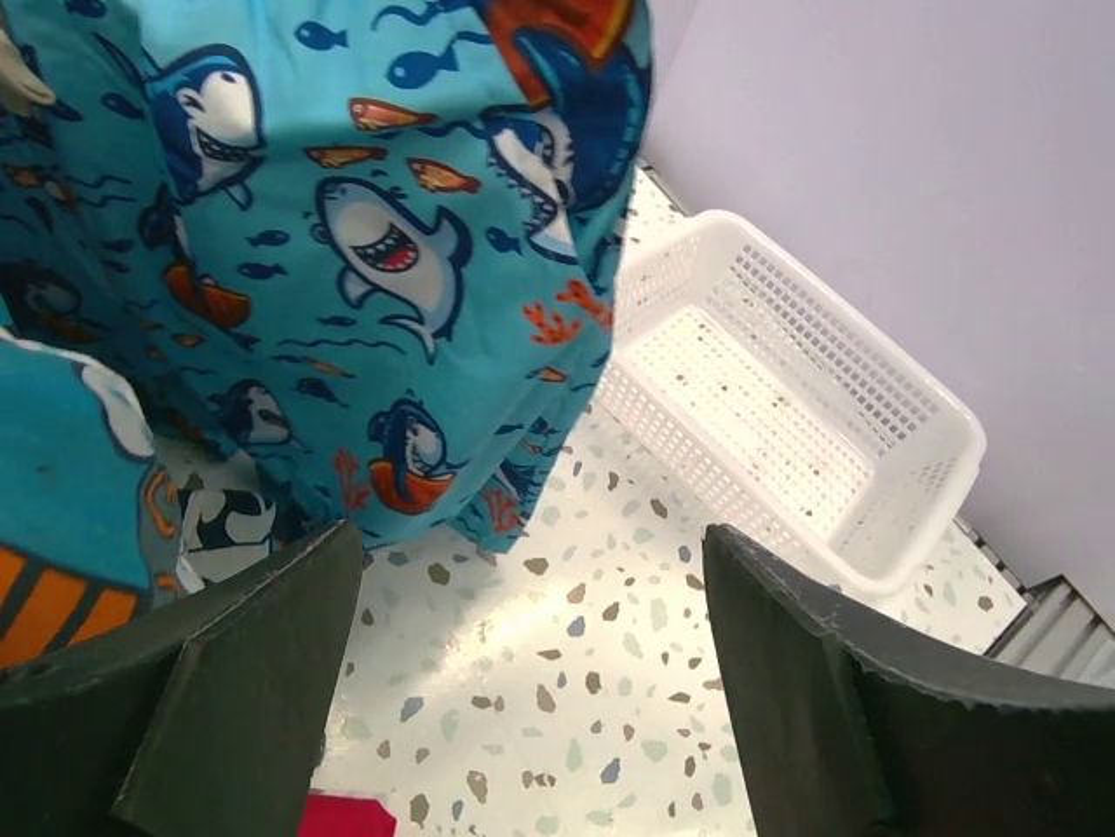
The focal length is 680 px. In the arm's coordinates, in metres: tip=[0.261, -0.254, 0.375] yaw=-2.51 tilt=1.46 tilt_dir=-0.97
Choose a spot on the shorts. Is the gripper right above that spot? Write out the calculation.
Shorts: at (351, 229)
Where the gripper would land: (399, 776)
Offset right in the image ~ -0.057 m
Offset up in the image ~ 0.111 m
Image right, in the arm's axes = (cos(yaw), sin(yaw)) = (cos(-2.51), sin(-2.51)) = (-0.807, -0.590)
Image up, in the arm's axes = (-sin(yaw), cos(yaw)) = (0.590, -0.807)
Move = offset right * image right + offset up * image up = -0.057 * (-0.807, -0.590) + 0.111 * (0.590, -0.807) = (0.111, -0.056) m
New position = tip + move = (0.261, -0.254) + (0.111, -0.056) = (0.372, -0.310) m
Distance to move = sqrt(0.111**2 + (-0.056)**2) = 0.124 m
Lined up (within 0.02 m)? 0.124 >= 0.02, so no
